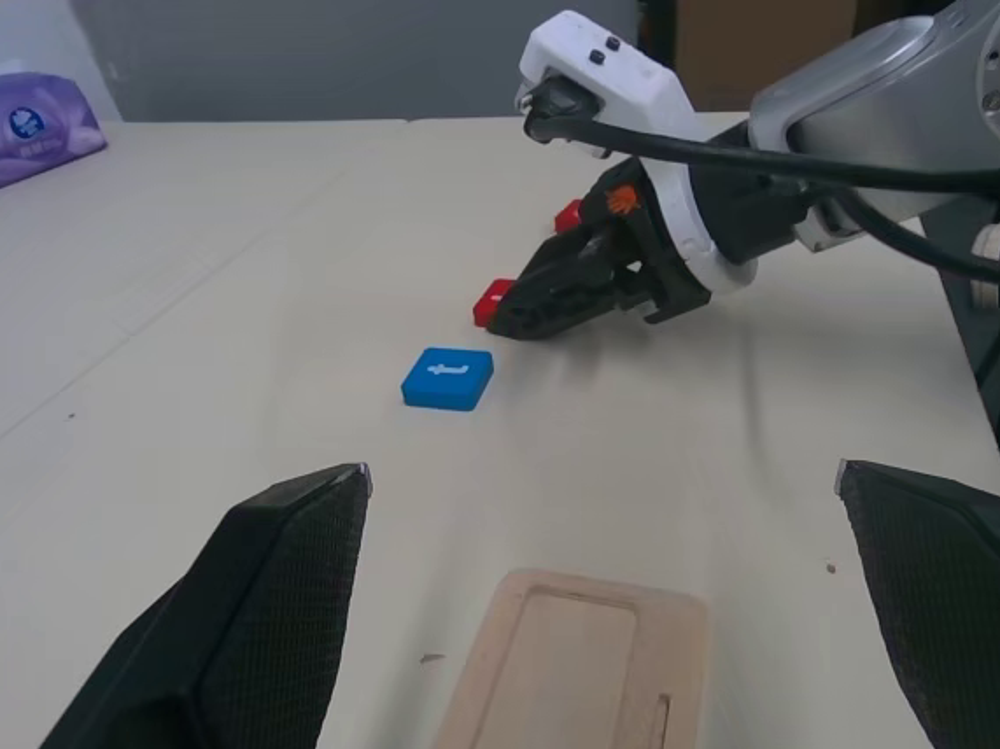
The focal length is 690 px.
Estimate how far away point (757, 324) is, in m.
0.311
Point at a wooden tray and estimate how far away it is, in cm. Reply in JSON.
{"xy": [568, 734], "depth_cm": 16.8}
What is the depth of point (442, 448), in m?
0.263
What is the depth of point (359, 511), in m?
0.100
